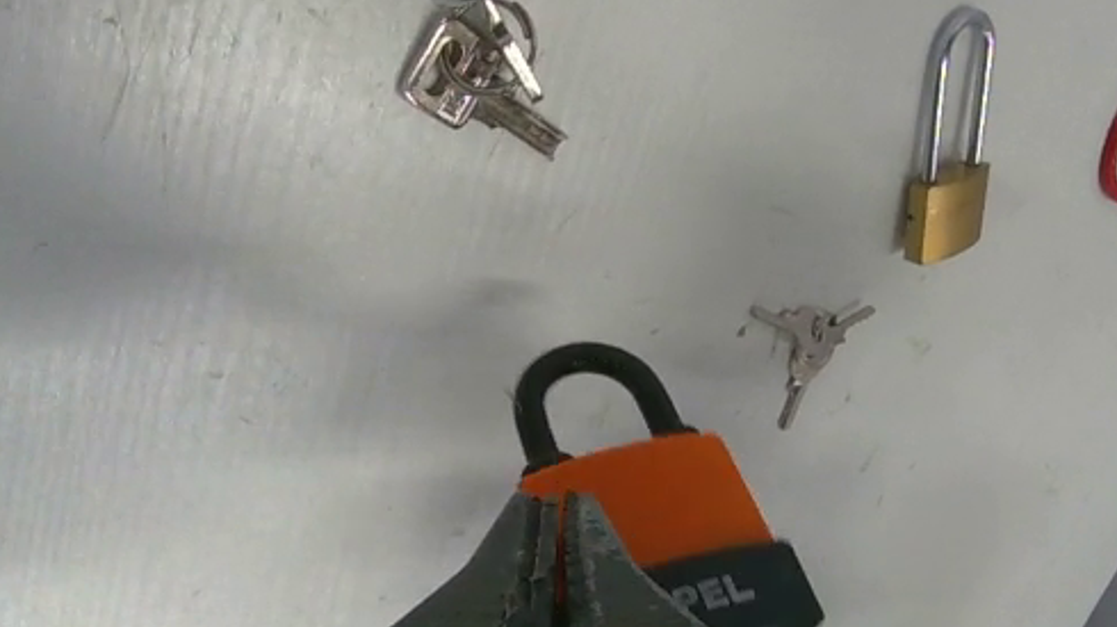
How long is the brass padlock @ (947, 197) in reality? Tell me briefly. Taking its longest dimension, the brass padlock @ (947, 197) measures about 7 centimetres.
What is the depth value of the orange padlock @ (673, 493)? Tell me briefly. Seen from the camera, the orange padlock @ (673, 493) lies at a depth of 16 centimetres.
